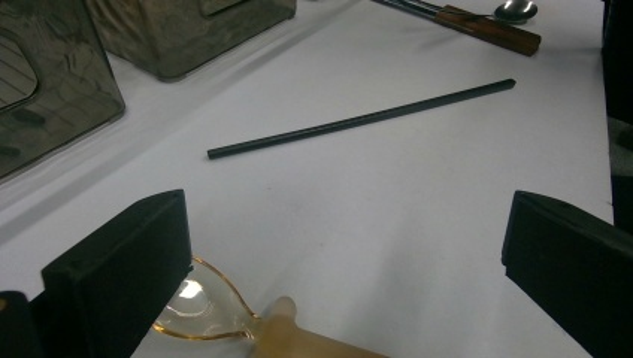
Q1. Can you see whether the wooden-handled metal spoon located at (x=490, y=23) or the amber translucent spoon located at (x=224, y=316) is farther from the camera?
A1. The wooden-handled metal spoon.

Q2. distance from camera to pixel (x=412, y=33)?
A2. ~11.9 inches.

Q3. From this vantage point, how far off is pixel (x=485, y=149)?
A3. ~8.1 inches.

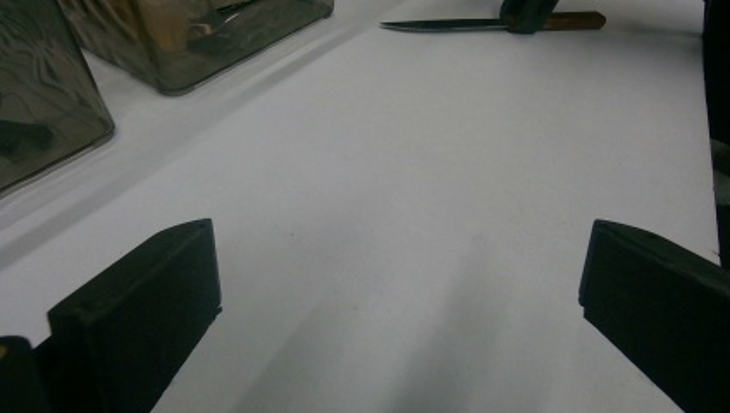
Q4. Can you see whether pixel (x=341, y=92) or pixel (x=587, y=69) is farther from the camera?
A4. Pixel (x=587, y=69).

Q5. distance from camera to the knife located at (x=455, y=24)?
A5. ~11.3 inches.

Q6. From this vantage point, how far off is pixel (x=235, y=238)?
A6. ~5.8 inches.

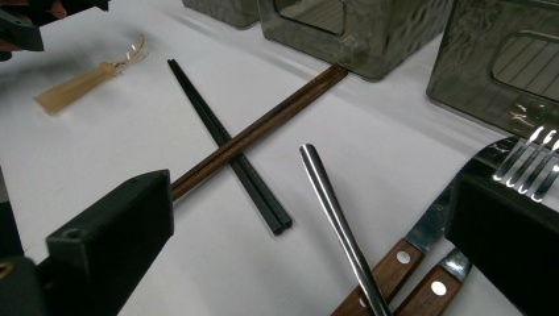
Q7. Can you see whether pixel (x=306, y=41) or the steel handle located at (x=339, y=223) is farther from the camera?
A7. Pixel (x=306, y=41).

Q8. distance from camera to pixel (x=220, y=41)?
A8. ~12.8 inches.

Q9. From this vantage point, how far off is pixel (x=228, y=241)?
A9. ~6.4 inches.

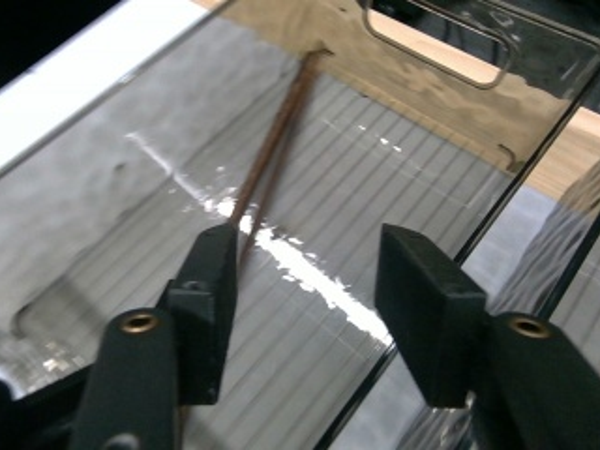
Q10. Can you see whether pixel (x=319, y=428) or the thin brown chopsticks located at (x=272, y=149) is farther from the camera?
A10. The thin brown chopsticks located at (x=272, y=149).

Q11. distance from camera to pixel (x=36, y=94)?
A11. ~10.5 inches.

Q12. From this vantage point, how far off is pixel (x=362, y=381)?
A12. ~7.3 inches.

